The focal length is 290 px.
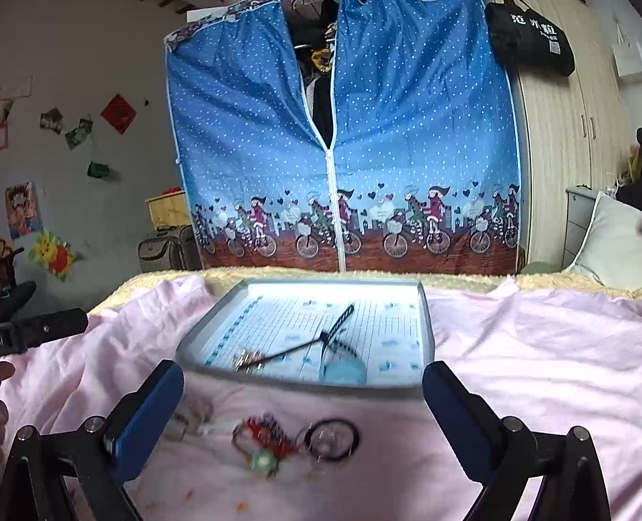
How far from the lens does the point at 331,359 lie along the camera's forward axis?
0.371 metres

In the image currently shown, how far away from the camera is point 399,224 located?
1060 mm

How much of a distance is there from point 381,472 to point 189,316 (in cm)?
41.4

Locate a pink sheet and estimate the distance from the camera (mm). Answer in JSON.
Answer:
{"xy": [541, 376], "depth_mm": 249}

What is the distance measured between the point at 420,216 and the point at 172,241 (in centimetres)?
119.5

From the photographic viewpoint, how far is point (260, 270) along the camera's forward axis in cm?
70.8

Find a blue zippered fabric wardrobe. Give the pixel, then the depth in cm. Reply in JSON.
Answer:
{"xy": [341, 157], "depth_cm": 104.4}

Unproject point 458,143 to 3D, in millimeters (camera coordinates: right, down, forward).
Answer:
(504, -433, 903)

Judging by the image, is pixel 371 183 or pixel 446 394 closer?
pixel 446 394

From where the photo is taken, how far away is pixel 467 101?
0.838m

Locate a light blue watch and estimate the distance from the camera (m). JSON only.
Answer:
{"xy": [345, 366], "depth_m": 0.331}

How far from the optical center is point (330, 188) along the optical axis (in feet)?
3.563

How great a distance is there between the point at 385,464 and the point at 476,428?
200 millimetres

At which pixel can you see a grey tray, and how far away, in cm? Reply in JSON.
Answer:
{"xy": [428, 329], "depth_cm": 37.0}

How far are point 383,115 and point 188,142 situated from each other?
906mm

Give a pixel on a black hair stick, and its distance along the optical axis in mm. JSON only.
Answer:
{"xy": [289, 350], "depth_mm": 392}

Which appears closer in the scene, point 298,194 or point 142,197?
point 298,194

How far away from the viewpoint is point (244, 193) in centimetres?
120.1

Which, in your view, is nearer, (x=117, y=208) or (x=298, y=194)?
(x=298, y=194)

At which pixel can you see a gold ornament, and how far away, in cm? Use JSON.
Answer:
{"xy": [250, 359], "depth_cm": 36.2}

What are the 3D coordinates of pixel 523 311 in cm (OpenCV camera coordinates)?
(33.1, 7.5, 37.5)

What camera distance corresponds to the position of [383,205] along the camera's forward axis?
41.46 inches

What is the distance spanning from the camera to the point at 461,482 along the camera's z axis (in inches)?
6.61
